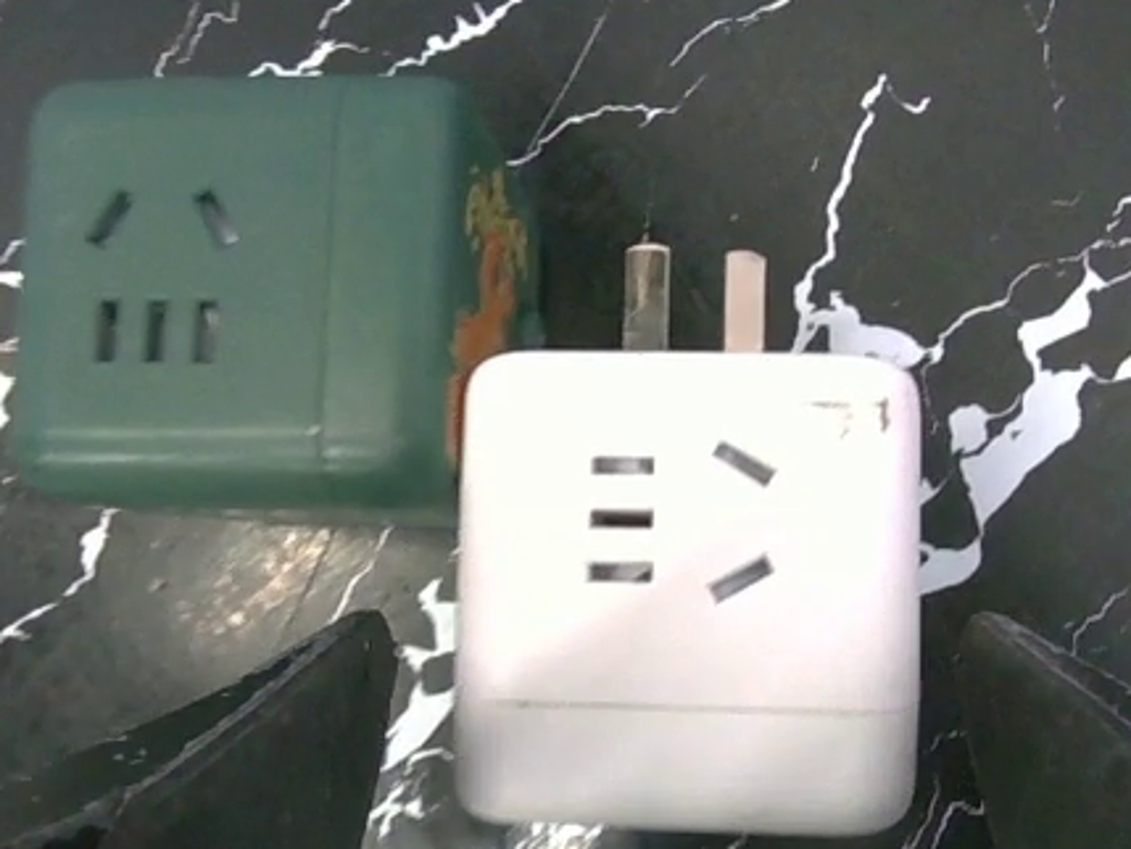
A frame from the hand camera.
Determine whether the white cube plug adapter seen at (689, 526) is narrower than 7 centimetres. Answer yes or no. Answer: Yes.
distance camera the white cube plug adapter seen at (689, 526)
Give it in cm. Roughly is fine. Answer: 12
